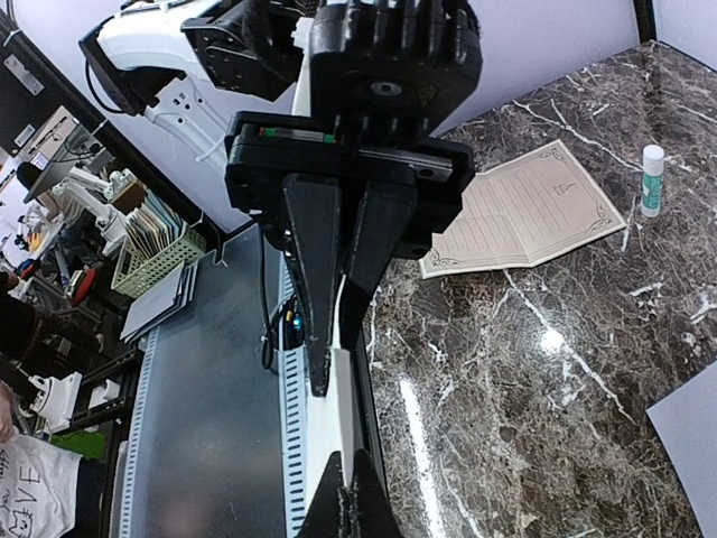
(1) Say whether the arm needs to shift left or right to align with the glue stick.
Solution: right
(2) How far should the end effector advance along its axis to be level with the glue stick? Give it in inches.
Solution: 9.8
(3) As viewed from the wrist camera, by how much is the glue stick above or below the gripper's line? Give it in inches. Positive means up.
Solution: +2.7
